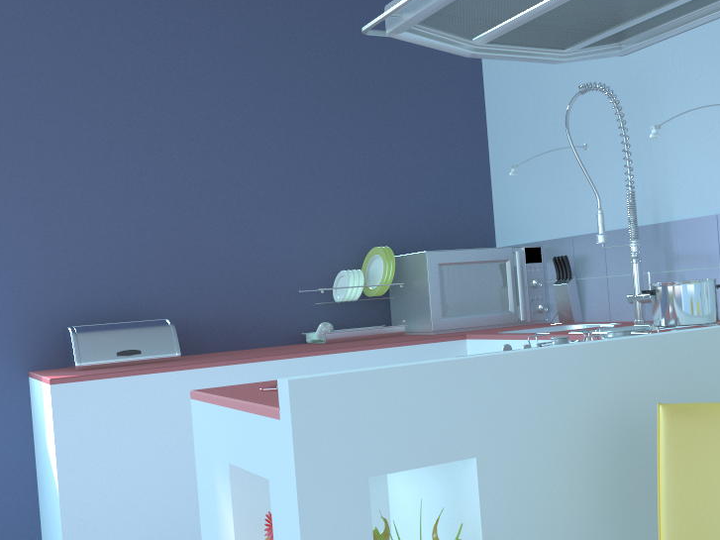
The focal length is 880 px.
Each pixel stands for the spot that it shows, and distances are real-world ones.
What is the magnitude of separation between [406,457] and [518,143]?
2801mm

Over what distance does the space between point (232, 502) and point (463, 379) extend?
0.53 meters

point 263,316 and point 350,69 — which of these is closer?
point 263,316

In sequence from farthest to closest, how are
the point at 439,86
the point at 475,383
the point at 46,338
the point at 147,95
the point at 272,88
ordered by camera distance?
the point at 439,86
the point at 272,88
the point at 147,95
the point at 46,338
the point at 475,383

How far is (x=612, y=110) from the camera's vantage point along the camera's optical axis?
349 centimetres

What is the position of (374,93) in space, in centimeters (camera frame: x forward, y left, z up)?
(402, -7, 80)

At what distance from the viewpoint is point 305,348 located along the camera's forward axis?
3.40m

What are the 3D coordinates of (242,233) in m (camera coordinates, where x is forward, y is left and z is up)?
(3.70, 0.49, 0.15)

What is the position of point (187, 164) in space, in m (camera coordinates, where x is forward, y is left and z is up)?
(3.62, 0.70, 0.42)

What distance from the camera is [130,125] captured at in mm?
3532

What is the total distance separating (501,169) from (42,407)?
2.31 metres

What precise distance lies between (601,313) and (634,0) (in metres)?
1.78

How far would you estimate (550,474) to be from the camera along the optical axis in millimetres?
1623

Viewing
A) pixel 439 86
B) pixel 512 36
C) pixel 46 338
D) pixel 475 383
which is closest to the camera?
pixel 475 383

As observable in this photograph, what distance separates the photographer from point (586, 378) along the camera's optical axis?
5.50ft

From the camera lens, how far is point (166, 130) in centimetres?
359

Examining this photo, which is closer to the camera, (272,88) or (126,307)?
(126,307)

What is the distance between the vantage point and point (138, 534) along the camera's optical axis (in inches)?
112

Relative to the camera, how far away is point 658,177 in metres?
3.29

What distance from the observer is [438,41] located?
89.2 inches

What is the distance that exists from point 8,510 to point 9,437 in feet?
0.87

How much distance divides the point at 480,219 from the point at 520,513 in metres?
2.75

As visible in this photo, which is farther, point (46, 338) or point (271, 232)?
point (271, 232)
